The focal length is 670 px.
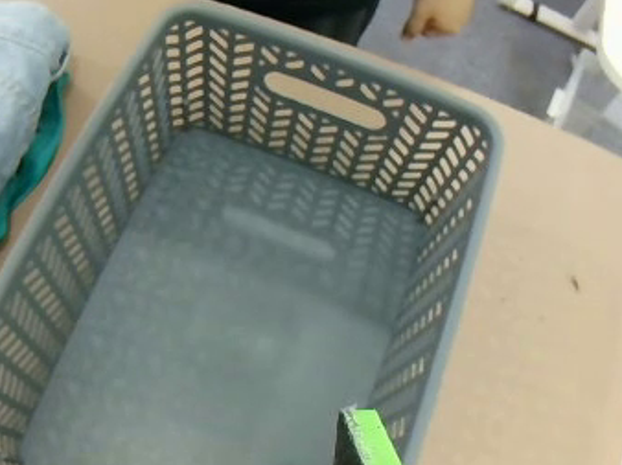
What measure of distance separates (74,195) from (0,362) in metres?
0.099

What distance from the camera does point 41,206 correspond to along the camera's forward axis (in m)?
0.322

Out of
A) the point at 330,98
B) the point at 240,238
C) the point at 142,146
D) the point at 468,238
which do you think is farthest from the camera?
the point at 330,98

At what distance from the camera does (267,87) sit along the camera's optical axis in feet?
1.419

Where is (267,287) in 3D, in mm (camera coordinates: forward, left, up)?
(451, 29, -37)

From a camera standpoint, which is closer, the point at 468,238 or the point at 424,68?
the point at 468,238

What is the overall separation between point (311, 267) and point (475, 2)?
1642 mm

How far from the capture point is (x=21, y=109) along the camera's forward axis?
414 mm

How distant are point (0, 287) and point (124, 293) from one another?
0.455ft

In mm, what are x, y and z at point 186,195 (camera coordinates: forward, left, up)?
(473, 89, 27)

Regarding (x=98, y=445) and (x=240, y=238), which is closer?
(x=98, y=445)

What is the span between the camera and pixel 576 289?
490 mm

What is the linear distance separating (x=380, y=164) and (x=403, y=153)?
0.085 feet

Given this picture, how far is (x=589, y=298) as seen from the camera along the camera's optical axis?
19.25 inches

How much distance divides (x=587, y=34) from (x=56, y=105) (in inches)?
70.01

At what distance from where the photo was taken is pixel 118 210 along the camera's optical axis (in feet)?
1.414

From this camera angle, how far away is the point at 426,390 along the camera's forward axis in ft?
1.015

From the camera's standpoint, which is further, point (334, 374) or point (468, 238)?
point (334, 374)

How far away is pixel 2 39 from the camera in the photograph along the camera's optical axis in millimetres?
428

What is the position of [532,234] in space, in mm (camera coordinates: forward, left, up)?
(505, -174, 0)

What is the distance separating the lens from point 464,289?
0.334 metres

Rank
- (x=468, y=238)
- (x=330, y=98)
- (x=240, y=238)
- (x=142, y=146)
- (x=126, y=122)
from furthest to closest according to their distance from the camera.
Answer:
(x=330, y=98) → (x=240, y=238) → (x=142, y=146) → (x=126, y=122) → (x=468, y=238)

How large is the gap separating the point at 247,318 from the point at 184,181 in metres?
0.113
